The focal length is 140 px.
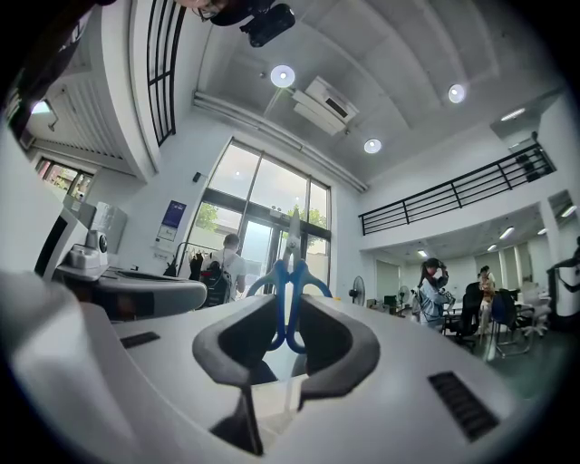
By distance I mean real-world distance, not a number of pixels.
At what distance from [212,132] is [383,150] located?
5091mm

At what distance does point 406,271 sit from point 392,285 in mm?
1025

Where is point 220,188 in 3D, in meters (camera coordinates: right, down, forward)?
(-1.514, -0.867, 2.680)

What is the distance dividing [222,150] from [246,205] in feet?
4.50

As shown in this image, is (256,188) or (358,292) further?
(256,188)

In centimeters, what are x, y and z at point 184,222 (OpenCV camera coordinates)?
(-176.8, -11.2, 192.3)

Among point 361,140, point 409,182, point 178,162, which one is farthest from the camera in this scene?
point 361,140

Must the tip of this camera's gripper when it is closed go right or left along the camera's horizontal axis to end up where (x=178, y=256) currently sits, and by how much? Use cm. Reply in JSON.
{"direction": "left", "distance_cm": 177.5}

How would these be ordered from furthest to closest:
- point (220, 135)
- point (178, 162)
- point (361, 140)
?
1. point (361, 140)
2. point (220, 135)
3. point (178, 162)

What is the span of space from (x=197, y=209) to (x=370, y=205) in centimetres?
480.2

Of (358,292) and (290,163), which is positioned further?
(290,163)

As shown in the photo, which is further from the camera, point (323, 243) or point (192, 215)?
point (323, 243)

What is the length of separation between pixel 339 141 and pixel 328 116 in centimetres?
128.2

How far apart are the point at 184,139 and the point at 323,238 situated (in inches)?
164.22

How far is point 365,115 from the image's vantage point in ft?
9.70

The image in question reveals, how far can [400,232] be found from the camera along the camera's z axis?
300.2cm

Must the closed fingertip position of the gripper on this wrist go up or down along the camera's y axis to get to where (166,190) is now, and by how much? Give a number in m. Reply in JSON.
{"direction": "up", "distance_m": 0.723}

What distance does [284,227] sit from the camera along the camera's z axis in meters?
3.19

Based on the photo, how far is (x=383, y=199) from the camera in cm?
373.7

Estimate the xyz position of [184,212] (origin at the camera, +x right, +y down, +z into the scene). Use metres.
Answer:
(-1.802, -0.283, 1.953)

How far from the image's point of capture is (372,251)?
4.28 m

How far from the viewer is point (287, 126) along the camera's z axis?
361.0 centimetres

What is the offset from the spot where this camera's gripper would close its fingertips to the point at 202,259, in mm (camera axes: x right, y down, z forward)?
(-1343, 410, 1735)

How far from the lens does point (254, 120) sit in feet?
9.29

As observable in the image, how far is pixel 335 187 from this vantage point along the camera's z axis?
13.807ft

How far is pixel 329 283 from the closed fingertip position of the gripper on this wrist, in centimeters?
371.8

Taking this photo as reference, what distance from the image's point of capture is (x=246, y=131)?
3.00m
